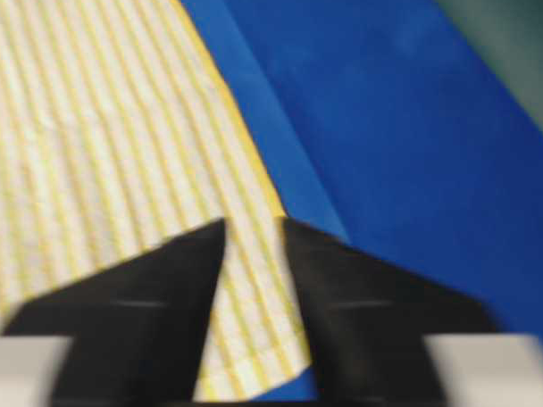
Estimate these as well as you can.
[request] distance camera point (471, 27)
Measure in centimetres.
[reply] 41.6 cm
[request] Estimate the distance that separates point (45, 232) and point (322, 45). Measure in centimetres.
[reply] 22.9 cm
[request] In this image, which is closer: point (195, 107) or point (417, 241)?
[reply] point (417, 241)
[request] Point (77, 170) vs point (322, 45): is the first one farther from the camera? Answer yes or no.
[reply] no
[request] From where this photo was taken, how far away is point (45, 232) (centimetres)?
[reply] 33.4 cm
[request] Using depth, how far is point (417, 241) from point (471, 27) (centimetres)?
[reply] 17.9 cm
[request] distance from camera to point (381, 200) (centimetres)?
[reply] 34.7 cm
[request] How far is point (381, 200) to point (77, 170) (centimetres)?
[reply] 18.6 cm
